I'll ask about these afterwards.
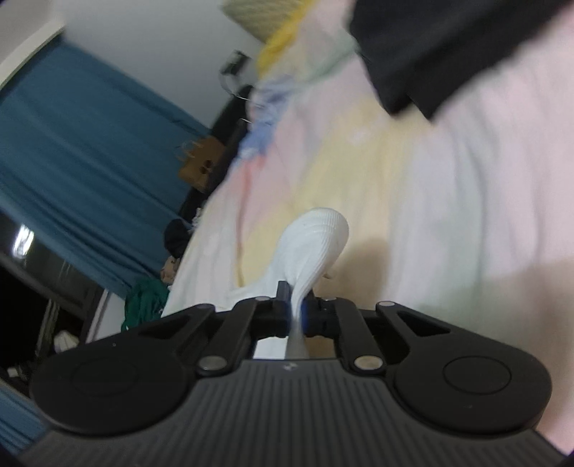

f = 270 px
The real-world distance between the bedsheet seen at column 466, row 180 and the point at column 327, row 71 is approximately 420 millimeters.
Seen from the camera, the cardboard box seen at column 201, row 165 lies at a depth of 1524 millimeters.
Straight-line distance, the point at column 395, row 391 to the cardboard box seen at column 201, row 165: 1633 millimeters.
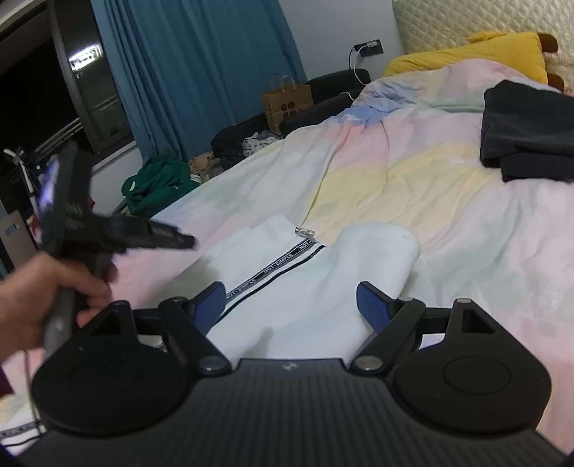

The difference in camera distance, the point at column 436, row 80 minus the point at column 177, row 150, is -859 millimeters.
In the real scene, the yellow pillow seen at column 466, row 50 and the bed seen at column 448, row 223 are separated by 876 millimeters, point to point.
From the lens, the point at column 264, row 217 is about 446 millimeters away.
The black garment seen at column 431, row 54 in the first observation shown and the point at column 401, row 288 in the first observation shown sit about 220 millimeters from each other.
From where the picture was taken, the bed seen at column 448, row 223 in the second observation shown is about 293 millimeters away.
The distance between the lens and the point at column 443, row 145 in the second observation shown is 433 millimeters.
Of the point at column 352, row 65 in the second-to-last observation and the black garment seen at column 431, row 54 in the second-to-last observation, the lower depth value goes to the black garment seen at column 431, row 54 in the second-to-last observation.
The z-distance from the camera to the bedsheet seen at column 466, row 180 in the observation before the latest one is 164 millimeters.
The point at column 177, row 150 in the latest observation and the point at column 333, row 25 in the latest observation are 1292 millimeters apart.
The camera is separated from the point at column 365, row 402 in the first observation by 46 millimeters.
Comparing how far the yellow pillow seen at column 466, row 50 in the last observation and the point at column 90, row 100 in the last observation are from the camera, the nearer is the yellow pillow seen at column 466, row 50 in the last observation.
